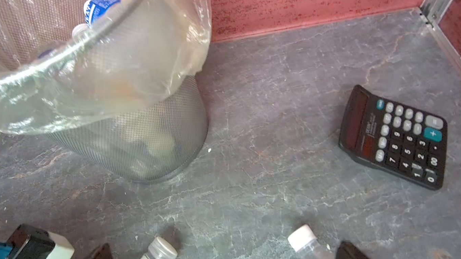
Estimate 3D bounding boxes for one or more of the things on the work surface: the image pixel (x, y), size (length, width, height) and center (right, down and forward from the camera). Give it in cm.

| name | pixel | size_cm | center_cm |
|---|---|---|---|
| black calculator | [404, 141] | [14.1, 11.5, 3.9] | [24.7, 1.0, 36.4] |

